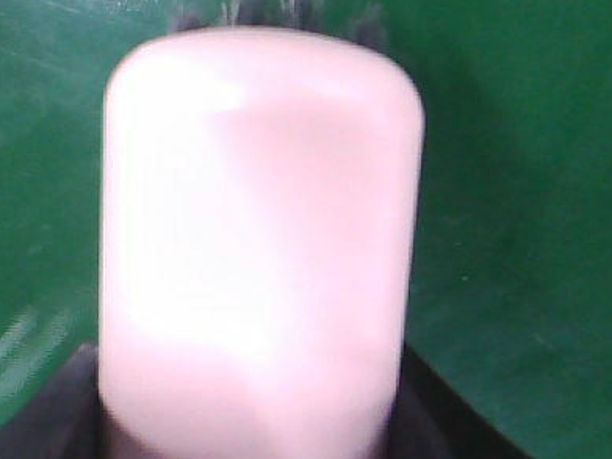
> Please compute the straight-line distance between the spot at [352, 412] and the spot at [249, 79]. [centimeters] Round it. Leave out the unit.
5
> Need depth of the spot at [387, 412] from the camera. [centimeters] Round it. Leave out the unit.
11
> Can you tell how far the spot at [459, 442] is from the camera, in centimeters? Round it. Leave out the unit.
9
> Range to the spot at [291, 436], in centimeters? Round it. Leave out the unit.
10
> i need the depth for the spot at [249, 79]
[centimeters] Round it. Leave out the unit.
10
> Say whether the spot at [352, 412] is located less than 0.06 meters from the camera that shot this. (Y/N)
N
